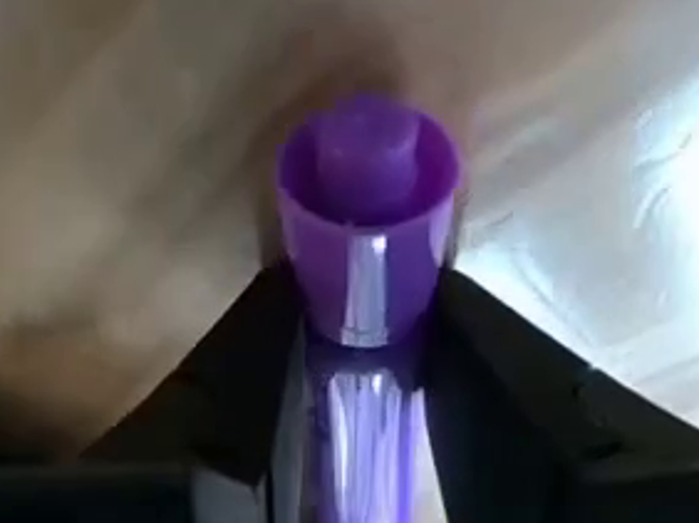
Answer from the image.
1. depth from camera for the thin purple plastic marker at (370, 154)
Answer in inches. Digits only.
3.2
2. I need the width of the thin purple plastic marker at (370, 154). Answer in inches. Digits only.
0.7
